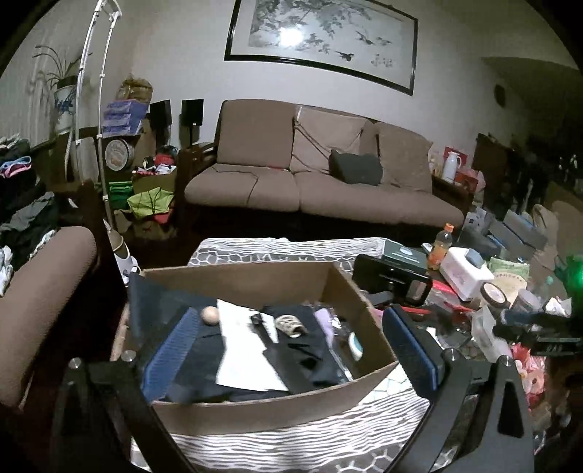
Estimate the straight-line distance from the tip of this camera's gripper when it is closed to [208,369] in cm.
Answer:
14.0

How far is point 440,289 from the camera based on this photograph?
551 millimetres

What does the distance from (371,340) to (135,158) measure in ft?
5.894

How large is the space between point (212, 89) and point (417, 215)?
5.943ft

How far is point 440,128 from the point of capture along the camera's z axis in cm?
172.7

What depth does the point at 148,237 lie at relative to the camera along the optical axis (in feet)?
4.190

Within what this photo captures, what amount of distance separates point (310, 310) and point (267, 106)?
158.2 cm

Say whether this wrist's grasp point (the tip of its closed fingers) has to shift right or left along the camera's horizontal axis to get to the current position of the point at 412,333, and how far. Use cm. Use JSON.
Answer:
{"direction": "right", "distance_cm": 5.3}

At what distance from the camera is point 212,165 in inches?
56.94

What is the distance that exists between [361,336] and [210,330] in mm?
193

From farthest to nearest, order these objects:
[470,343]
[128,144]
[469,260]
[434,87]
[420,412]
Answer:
[434,87] → [128,144] → [469,260] → [470,343] → [420,412]

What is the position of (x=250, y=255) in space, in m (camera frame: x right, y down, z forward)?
(-0.107, 0.030, 0.582)

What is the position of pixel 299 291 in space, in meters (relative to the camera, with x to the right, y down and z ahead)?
(0.014, 0.075, 0.356)

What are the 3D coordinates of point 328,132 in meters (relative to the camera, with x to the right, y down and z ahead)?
(0.268, -0.794, 1.444)

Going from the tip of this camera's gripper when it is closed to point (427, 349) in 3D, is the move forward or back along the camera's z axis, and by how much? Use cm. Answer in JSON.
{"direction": "back", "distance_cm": 6.1}

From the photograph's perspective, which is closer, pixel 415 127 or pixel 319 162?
pixel 319 162

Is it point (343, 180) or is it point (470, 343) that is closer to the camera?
point (470, 343)

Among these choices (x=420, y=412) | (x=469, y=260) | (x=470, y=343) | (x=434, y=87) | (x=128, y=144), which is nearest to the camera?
(x=420, y=412)

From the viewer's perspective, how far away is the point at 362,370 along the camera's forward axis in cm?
25.9

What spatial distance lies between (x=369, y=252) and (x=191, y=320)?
0.626 metres

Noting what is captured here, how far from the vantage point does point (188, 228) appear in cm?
123.8

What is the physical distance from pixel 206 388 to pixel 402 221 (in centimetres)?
134.6

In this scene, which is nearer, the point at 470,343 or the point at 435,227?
the point at 470,343

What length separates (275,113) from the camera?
1444mm

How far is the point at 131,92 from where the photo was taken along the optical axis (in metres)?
1.115

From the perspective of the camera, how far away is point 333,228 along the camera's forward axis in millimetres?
1263

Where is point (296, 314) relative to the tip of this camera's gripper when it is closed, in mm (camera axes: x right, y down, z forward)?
(8, 70, 193)
